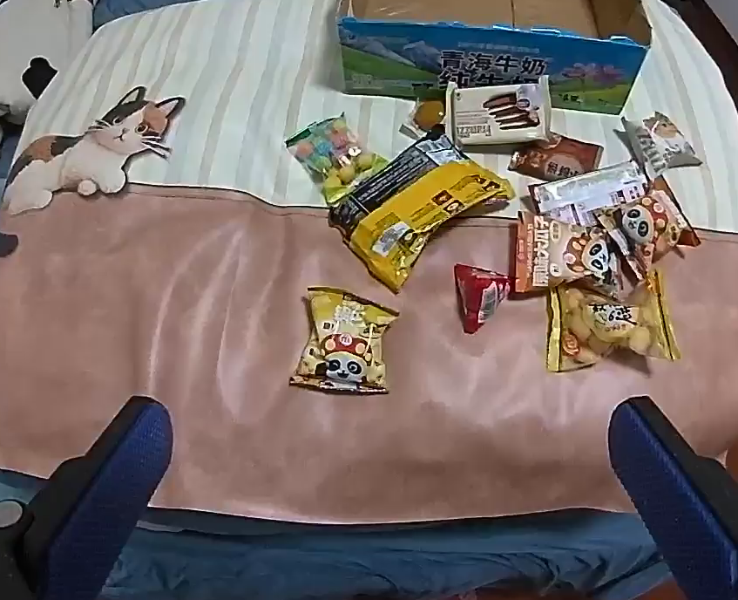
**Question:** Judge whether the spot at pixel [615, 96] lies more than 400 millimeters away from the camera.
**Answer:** Yes.

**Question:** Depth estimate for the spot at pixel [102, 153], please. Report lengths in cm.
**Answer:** The camera sees the spot at pixel [102, 153] at a depth of 52.0 centimeters.

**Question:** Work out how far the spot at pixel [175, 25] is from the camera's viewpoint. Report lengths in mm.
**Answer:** Along the camera's viewing axis, the spot at pixel [175, 25] is 600 millimeters out.

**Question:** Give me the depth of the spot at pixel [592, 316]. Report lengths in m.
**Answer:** The distance from the camera to the spot at pixel [592, 316] is 0.439 meters.

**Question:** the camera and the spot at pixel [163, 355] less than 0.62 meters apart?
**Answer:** Yes.

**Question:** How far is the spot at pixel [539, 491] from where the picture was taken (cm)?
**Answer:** The estimated depth of the spot at pixel [539, 491] from the camera is 46.5 centimeters.

